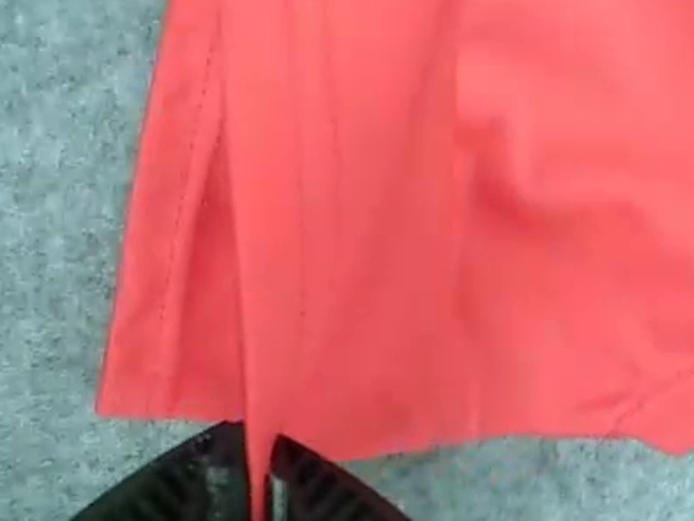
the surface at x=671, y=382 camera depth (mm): 232
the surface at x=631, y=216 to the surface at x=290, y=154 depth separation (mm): 35
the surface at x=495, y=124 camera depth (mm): 190
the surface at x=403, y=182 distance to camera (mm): 186
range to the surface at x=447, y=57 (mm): 182
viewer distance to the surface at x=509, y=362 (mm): 213
